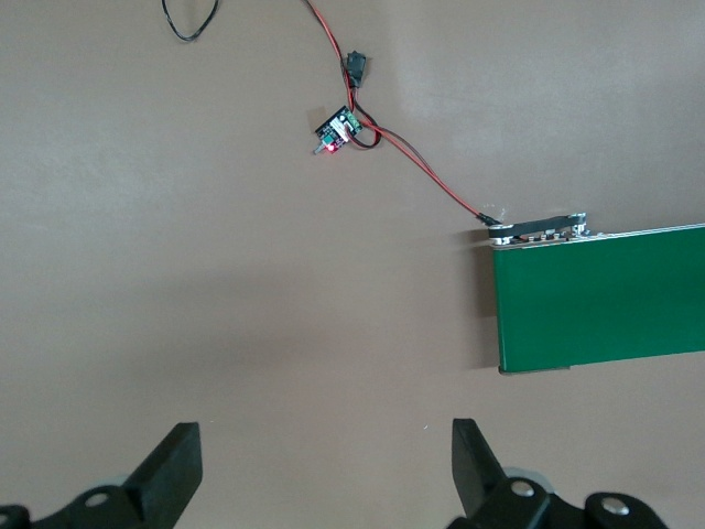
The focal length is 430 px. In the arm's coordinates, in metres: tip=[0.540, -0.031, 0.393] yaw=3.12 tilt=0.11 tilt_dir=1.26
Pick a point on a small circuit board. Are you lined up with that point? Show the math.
Small circuit board: pixel (338, 130)
Spot straight below the gripper: (357, 257)
Gap right in the picture ≈ -0.020 m
Gap up in the picture ≈ 0.158 m
Picture right, in the arm's axes = (cos(yaw), sin(yaw)) = (cos(3.12), sin(3.12)) = (-1.000, 0.022)
Picture up, in the arm's axes = (-sin(yaw), cos(yaw)) = (-0.022, -1.000)
Move = gap right · picture right + gap up · picture up = -0.020 · (-1.000, 0.022) + 0.158 · (-0.022, -1.000) = (0.017, -0.158) m
Target = tip + move = (0.540, -0.031) + (0.017, -0.158) = (0.557, -0.189) m
Distance to move = √(0.017² + (-0.158)²) = 0.159 m
Lined up (within 0.02 m)? 0.159 ≥ 0.02, so no
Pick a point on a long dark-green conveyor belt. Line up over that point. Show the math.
Long dark-green conveyor belt: pixel (617, 299)
Spot straight below the gripper: (357, 257)
Gap right in the picture ≈ 0.300 m
Gap up in the picture ≈ -0.041 m
Picture right, in the arm's axes = (cos(yaw), sin(yaw)) = (cos(3.12), sin(3.12)) = (-1.000, 0.022)
Picture up, in the arm's axes = (-sin(yaw), cos(yaw)) = (-0.022, -1.000)
Move = gap right · picture right + gap up · picture up = 0.300 · (-1.000, 0.022) + (-0.041) · (-0.022, -1.000) = (-0.299, 0.048) m
Target = tip + move = (0.540, -0.031) + (-0.299, 0.048) = (0.241, 0.017) m
Distance to move = √((-0.299)² + 0.048²) = 0.303 m
Lined up to begin with (within 0.02 m)? 0.303 ≥ 0.02, so no
